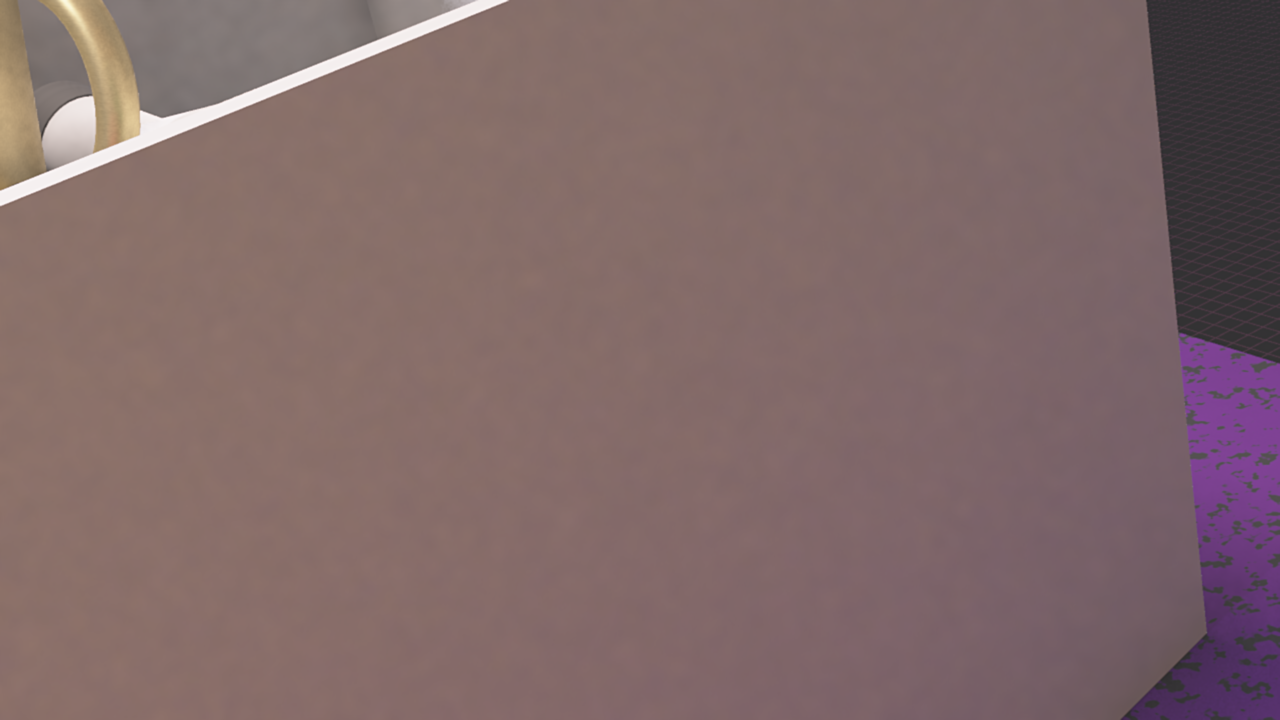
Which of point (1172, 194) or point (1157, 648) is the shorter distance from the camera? Point (1157, 648)
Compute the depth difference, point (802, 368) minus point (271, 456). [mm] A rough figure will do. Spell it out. Seventy-five millimetres
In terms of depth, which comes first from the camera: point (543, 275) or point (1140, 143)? Point (543, 275)
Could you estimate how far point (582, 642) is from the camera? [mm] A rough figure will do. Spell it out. Two hundred eighty-eight millimetres
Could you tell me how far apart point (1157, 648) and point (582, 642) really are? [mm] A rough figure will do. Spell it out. One hundred ninety-six millimetres
